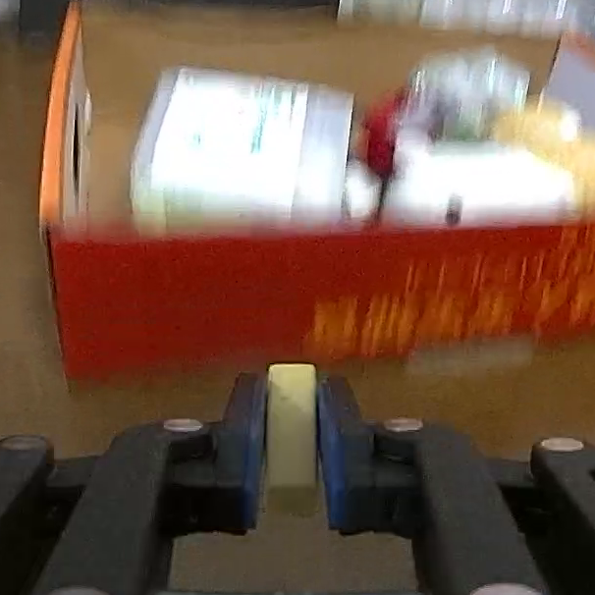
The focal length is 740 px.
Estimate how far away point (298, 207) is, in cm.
28.0
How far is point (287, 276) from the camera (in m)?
0.240
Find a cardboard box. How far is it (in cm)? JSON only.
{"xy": [250, 297], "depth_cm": 24.2}
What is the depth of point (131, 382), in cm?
25.6
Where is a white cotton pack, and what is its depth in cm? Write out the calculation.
Position in the image: (229, 145)
Edge pixels: (137, 145), (347, 165)
Size in the image = sqrt((347 - 137)^2 + (165 - 145)^2) = 211 px
Real size ≈ 8.4 cm
Depth = focal length * real size / size in the image = 740 * 8.4 / 211 = 29.5 cm
